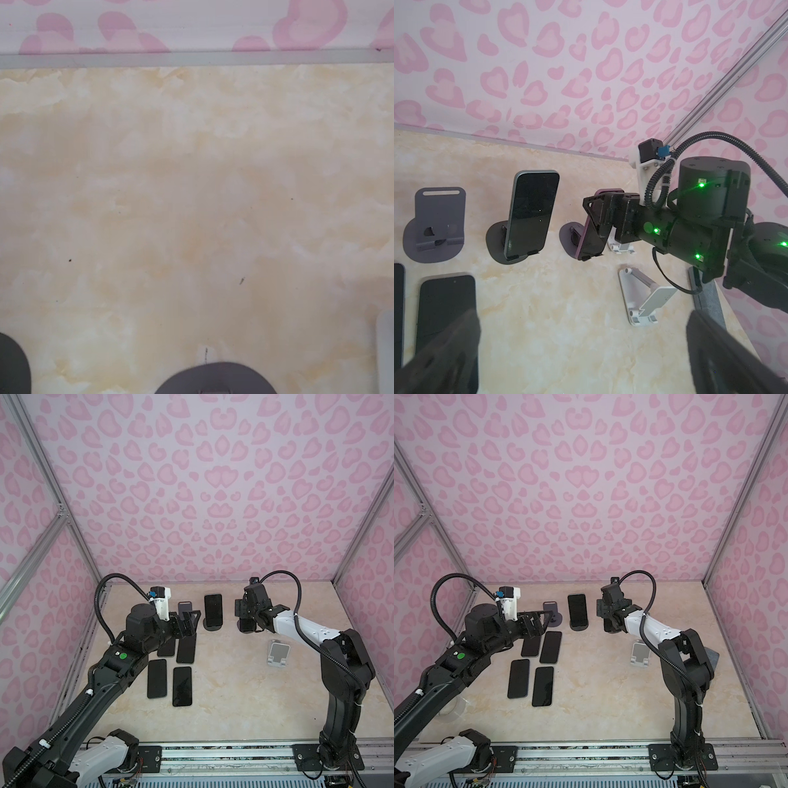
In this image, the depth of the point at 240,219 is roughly 251 millimeters.
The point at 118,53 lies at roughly 346 millimeters from the camera.
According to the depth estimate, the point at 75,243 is 248 millimeters from the camera.
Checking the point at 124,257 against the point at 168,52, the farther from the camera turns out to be the point at 168,52.
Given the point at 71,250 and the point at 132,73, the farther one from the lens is the point at 132,73.
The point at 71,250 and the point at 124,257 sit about 37 millimeters from each other.
